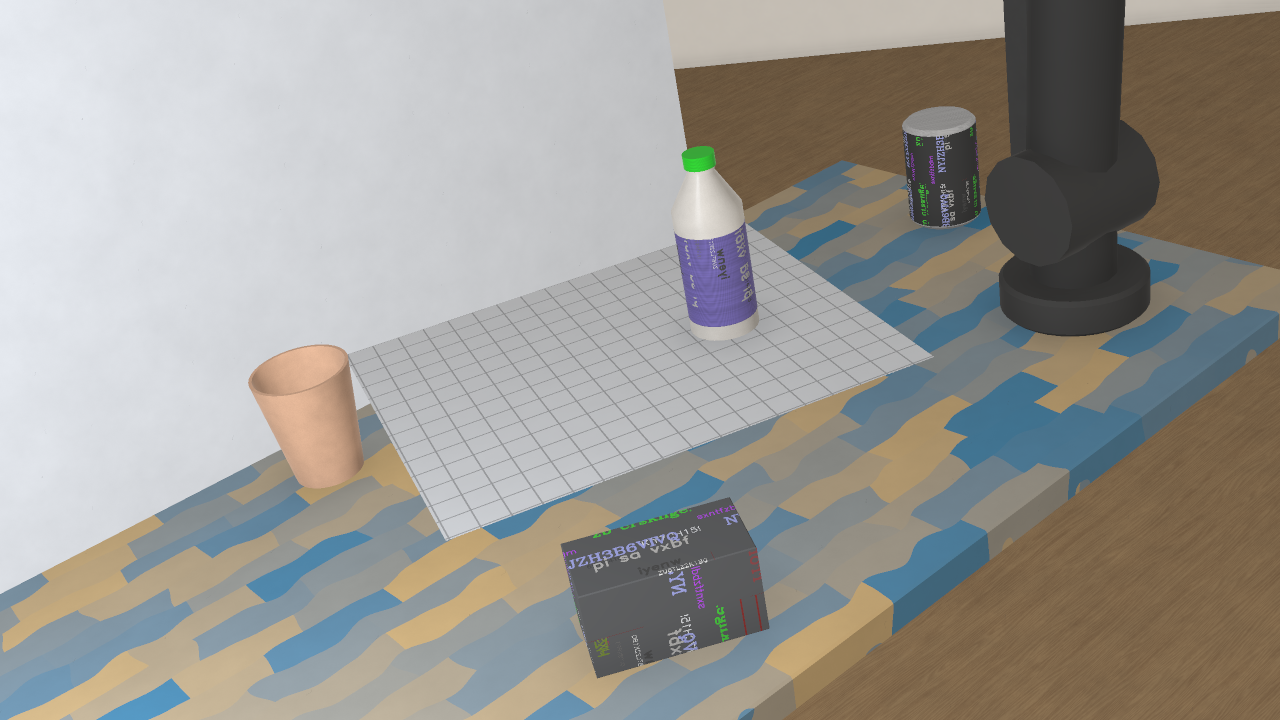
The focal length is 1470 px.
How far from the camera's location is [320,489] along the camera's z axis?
4.223 feet

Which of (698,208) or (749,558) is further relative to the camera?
(698,208)

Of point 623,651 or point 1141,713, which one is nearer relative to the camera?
point 623,651

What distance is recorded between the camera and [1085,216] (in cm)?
123.8

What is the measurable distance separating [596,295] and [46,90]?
0.577m

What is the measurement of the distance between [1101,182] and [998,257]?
0.217 metres

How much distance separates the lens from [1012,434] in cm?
118.1

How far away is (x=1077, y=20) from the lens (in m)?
1.173

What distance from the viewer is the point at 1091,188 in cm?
123.8

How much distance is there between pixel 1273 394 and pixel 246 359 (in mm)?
1707

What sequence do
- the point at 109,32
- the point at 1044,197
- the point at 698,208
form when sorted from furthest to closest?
the point at 109,32, the point at 698,208, the point at 1044,197

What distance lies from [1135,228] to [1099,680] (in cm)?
138.1

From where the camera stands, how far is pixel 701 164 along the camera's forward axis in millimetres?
1331

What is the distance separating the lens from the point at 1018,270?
134.7 cm

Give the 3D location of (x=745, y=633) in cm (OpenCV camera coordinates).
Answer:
(7.3, 19.0, 102.1)

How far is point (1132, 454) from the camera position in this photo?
237.7cm

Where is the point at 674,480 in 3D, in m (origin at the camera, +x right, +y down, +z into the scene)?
(0.028, 0.099, 1.206)
